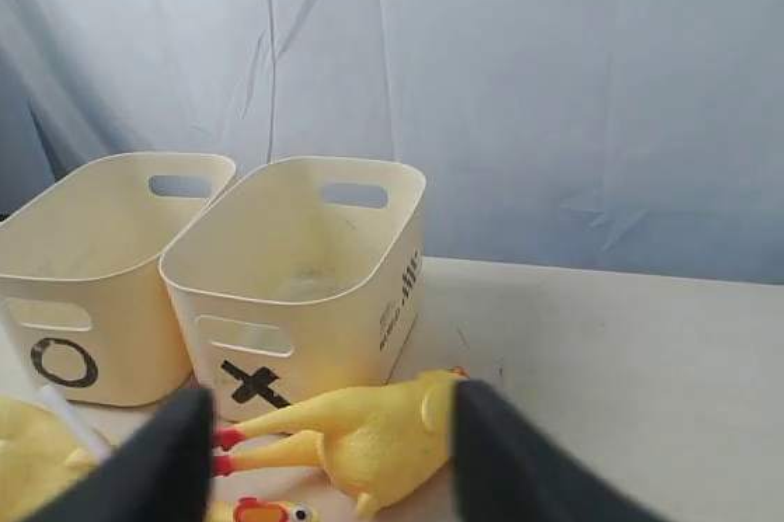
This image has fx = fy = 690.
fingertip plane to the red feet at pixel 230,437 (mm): 287
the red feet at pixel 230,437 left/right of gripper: left
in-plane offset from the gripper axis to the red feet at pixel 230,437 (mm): 64 to the left, 207 down
